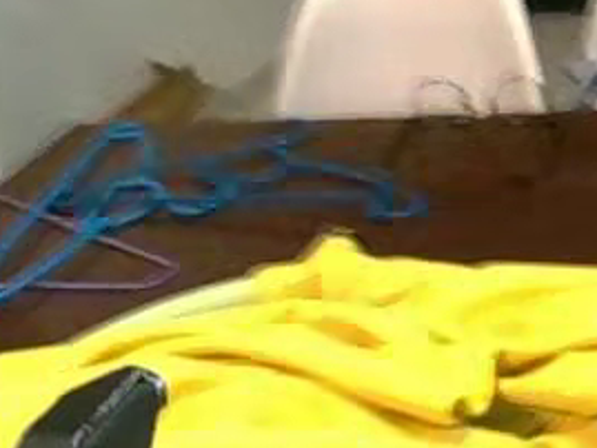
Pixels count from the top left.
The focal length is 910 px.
The range from the camera to pixel column 444, row 147 is 30.6in.
Looking through the camera, pixel column 92, row 229 is about 30.1in away.
From where the picture was taken, pixel column 311, row 103 is about 39.4in away.
Pixel column 491, row 351 and pixel column 69, row 293 differ in depth, and the closer of them is pixel column 491, row 351.
Checking pixel column 302, row 140 against pixel column 427, row 355, the one with less depth is pixel column 427, row 355.
